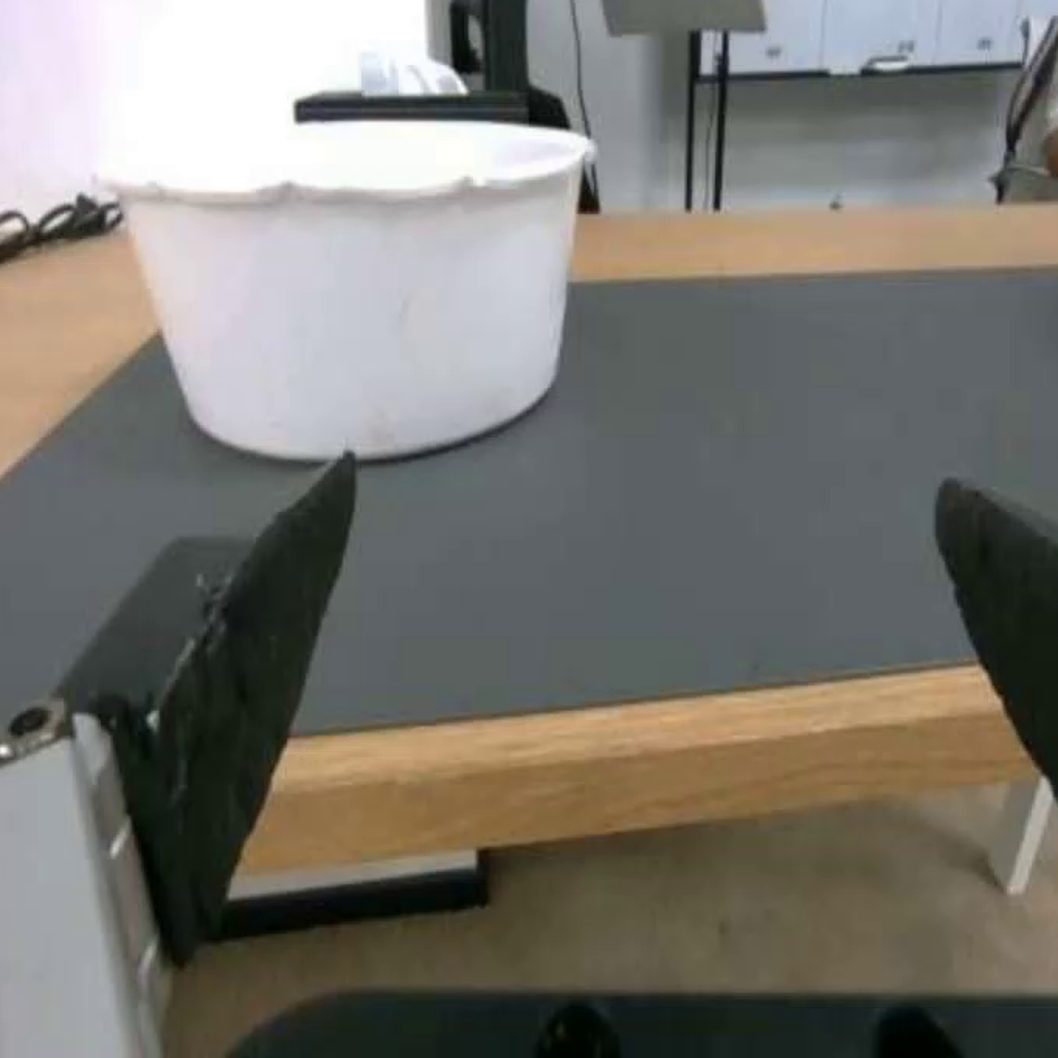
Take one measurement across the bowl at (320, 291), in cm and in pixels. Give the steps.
Real size ≈ 18.8 cm
Edge pixels: (148, 291), (567, 291)
Size in the image = 567 - 148 = 419 px
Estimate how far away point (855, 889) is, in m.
1.151
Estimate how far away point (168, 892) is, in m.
0.080
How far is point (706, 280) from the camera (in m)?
0.589
